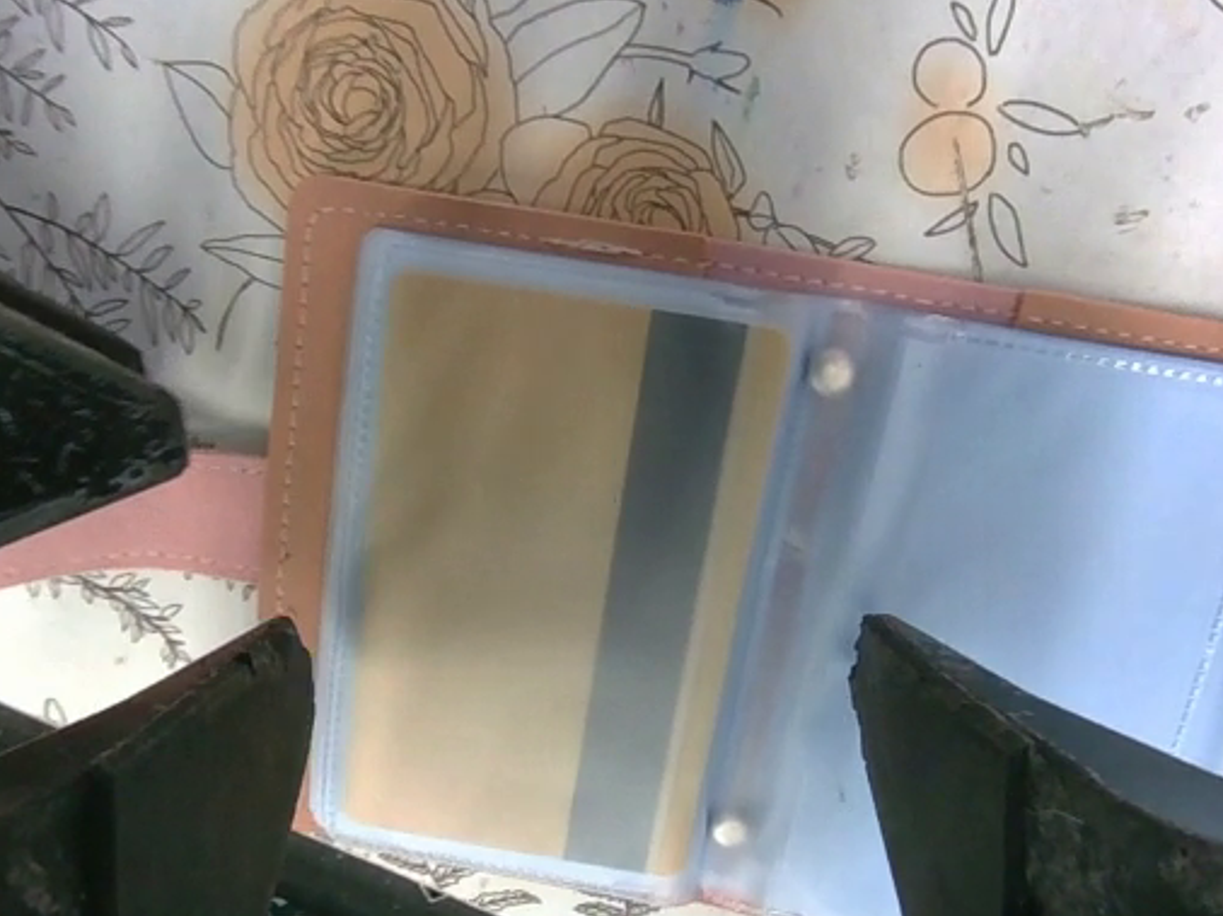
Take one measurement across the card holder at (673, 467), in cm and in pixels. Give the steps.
True size ~ 9.6 cm
Edges: (761, 910), (872, 297)
Apparent size = sqrt((872 - 761)**2 + (910 - 297)**2) = 623 px
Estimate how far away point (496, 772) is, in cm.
16.2
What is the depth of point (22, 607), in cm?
17.0
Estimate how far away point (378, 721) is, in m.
0.162
